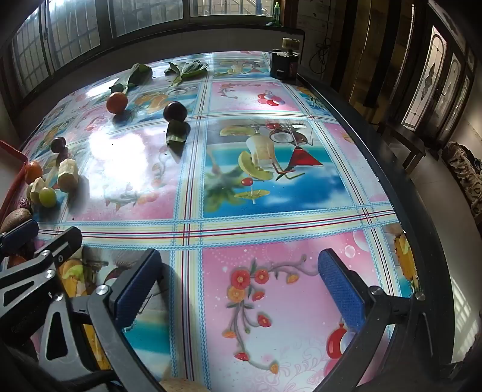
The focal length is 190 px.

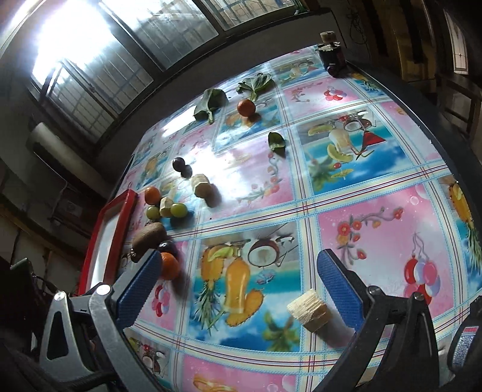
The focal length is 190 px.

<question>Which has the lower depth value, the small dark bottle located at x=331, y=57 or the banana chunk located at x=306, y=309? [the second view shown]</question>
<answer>banana chunk</answer>
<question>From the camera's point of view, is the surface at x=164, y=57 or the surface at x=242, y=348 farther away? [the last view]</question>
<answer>surface at x=164, y=57</answer>
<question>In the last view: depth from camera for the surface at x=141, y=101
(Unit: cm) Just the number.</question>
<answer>129.5</answer>
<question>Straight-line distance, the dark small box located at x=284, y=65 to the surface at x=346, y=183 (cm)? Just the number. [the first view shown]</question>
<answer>27.5</answer>
